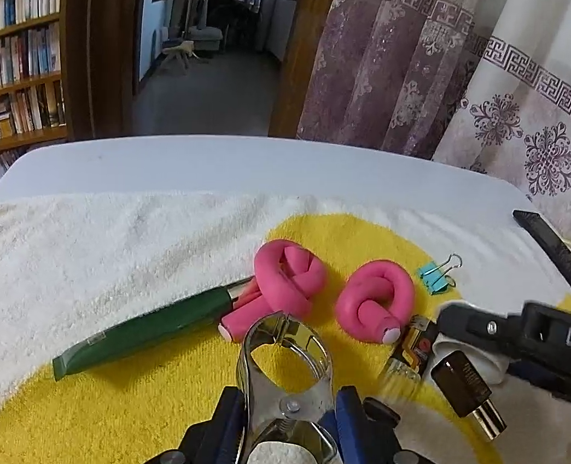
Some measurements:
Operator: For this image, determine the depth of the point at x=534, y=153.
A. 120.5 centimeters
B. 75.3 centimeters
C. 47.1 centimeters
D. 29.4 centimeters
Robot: C
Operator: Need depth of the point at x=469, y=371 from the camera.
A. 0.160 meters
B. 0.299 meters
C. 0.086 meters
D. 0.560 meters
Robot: A
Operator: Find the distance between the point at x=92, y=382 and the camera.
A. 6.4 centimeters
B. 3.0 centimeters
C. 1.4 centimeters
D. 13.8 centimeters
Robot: D
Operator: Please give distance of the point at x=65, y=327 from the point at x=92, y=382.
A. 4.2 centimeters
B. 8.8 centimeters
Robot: A
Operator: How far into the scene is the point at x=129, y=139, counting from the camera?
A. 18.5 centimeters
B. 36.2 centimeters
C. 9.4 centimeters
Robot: B
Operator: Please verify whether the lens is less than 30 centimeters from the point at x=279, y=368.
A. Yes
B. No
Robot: A
